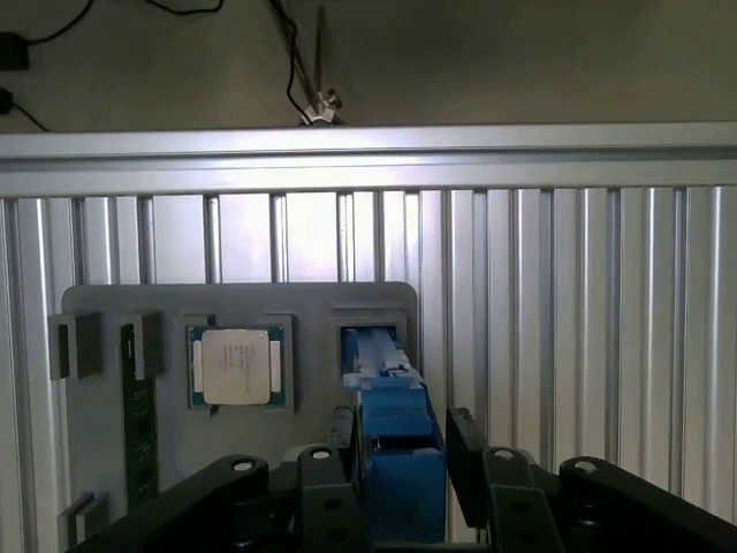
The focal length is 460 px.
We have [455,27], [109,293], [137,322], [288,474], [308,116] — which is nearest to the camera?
[288,474]

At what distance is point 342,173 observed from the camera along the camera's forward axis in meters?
0.266

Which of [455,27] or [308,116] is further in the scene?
[455,27]

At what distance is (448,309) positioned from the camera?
270mm

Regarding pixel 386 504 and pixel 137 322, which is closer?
pixel 386 504

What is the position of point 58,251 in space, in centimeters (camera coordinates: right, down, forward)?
(-18.4, -1.8, 26.6)

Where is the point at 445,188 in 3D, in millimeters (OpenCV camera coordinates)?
(45, -55, 267)

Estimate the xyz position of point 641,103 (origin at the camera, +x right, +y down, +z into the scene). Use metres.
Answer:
(0.654, -0.426, 1.069)

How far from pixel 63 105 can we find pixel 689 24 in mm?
1506

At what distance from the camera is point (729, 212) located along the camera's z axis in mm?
270

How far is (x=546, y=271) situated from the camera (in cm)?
27.0

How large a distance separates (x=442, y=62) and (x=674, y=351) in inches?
38.10

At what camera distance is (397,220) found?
0.268 meters

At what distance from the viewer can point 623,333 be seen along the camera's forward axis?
27.1 cm

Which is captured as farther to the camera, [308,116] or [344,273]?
[308,116]

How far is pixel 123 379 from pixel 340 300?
0.121 m

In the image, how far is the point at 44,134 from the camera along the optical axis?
26.2cm

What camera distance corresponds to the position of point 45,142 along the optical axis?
0.261m

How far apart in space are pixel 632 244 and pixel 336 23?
101.0cm

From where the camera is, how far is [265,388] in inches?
9.81

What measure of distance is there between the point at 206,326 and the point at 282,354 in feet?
0.147

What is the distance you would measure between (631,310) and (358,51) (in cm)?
98.5

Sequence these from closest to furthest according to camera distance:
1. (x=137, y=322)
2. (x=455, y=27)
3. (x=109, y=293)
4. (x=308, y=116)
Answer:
(x=137, y=322), (x=109, y=293), (x=308, y=116), (x=455, y=27)
